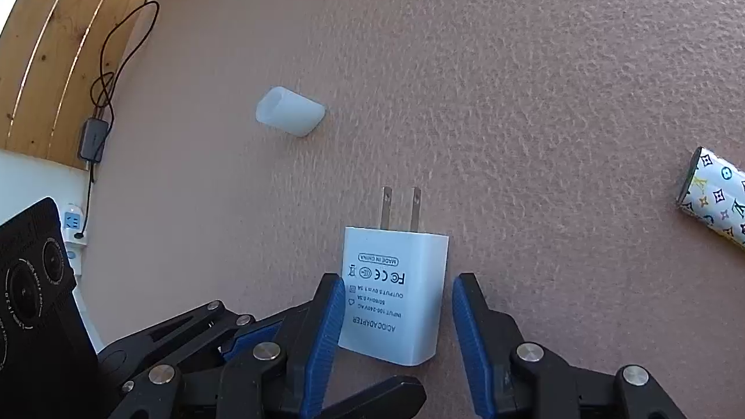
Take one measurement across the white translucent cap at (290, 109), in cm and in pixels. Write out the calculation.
Physical size ≈ 2.0 cm
Edge pixels: (281, 131), (298, 93)
Apparent size = √((298 − 281)² + (131 − 93)²) = 42 px
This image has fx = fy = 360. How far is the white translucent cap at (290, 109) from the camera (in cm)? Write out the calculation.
Depth = focal length × physical size ÷ apparent size = 360 × 2.0 ÷ 42 = 17.1 cm
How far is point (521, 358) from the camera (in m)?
0.075
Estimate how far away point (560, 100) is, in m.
0.121
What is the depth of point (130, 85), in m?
0.398
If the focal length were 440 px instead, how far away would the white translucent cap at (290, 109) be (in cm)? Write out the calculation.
Depth = focal length × physical size ÷ apparent size = 440 × 2.0 ÷ 42 = 21.0 cm
